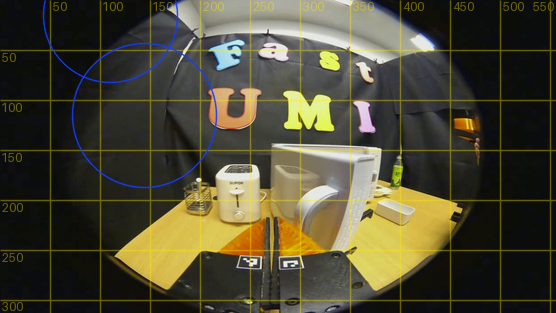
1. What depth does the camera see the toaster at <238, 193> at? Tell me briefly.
That's 0.32 m.
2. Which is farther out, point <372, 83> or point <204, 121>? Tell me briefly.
Probably point <372, 83>.
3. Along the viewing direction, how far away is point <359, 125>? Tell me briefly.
It's 0.85 m away.
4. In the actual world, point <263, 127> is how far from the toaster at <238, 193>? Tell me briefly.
~0.52 m
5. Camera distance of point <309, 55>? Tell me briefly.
Estimated at 0.78 m.
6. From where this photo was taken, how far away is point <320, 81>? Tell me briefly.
The depth is 0.82 m.
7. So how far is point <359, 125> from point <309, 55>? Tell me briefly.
Looks like 0.70 m.
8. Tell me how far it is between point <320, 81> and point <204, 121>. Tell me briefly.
I get 0.80 m.
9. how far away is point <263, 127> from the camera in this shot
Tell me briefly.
Roughly 0.76 m.
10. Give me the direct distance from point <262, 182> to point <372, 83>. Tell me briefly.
Estimated: 1.27 m.
